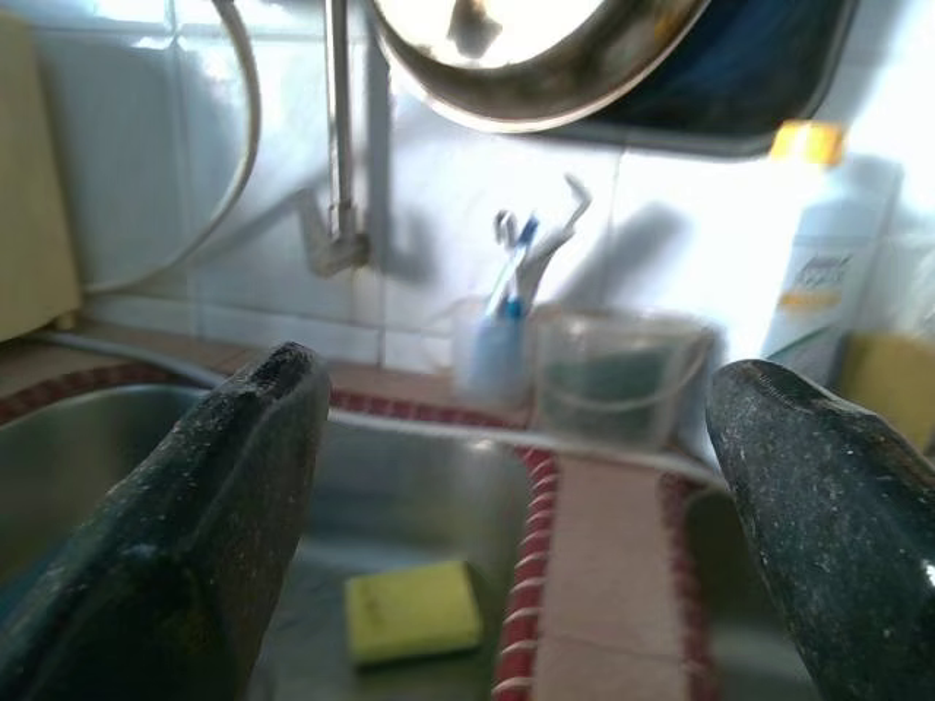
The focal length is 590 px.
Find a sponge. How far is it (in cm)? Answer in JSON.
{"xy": [412, 612], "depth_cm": 44.3}
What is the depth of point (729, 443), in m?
0.095
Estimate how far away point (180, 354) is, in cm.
54.2
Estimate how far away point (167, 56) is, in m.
0.505
